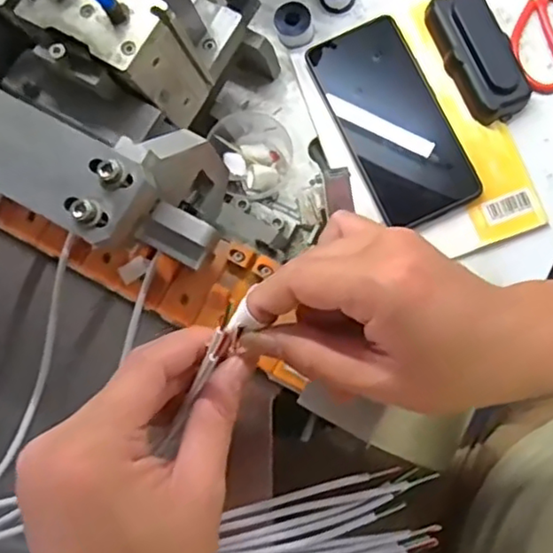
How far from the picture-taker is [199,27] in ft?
1.327

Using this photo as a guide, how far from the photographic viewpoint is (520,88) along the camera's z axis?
1.453 ft

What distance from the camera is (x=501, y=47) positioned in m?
0.441

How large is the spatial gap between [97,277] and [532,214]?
30.8 cm

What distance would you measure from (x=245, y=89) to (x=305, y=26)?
70mm

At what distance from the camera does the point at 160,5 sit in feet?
1.038

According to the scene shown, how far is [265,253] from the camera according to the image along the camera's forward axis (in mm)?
350

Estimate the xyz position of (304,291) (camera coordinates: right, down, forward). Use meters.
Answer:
(0.013, 0.005, 0.256)

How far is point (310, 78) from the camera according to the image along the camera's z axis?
49.1 centimetres

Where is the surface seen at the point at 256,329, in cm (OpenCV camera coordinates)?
(-0.7, 2.2, 27.7)

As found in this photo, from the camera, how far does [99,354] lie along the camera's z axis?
1.230ft

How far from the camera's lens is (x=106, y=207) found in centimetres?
28.6

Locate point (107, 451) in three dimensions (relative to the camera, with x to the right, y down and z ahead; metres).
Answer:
(-0.059, 0.061, 0.241)

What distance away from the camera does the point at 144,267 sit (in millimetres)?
359
